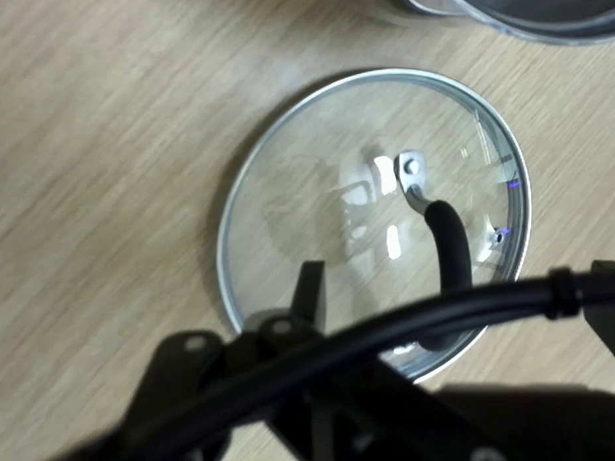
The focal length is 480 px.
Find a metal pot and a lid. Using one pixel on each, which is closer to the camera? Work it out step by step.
Metal pot: pixel (555, 14), depth ≈ 14.8 cm
Lid: pixel (317, 206), depth ≈ 23.1 cm
Depths: 14.8 < 23.1
Closer to the camera: metal pot
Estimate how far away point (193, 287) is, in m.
0.219
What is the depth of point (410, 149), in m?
0.241
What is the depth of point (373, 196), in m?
0.241
